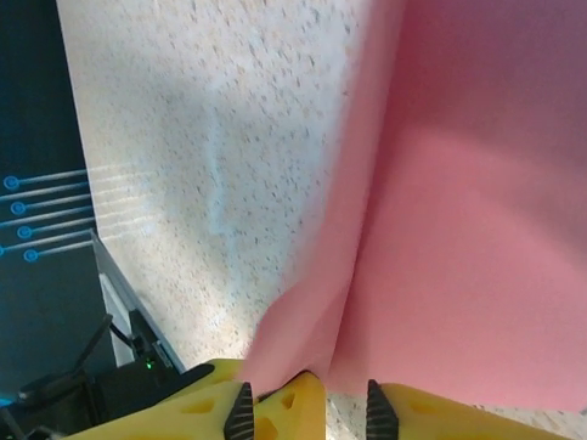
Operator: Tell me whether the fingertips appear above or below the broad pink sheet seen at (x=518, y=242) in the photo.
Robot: Below.
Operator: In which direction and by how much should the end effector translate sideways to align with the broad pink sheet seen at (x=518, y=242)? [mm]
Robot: 53 millimetres to the right.
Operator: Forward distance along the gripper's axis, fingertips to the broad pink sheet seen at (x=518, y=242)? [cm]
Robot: About 3.8 centimetres.
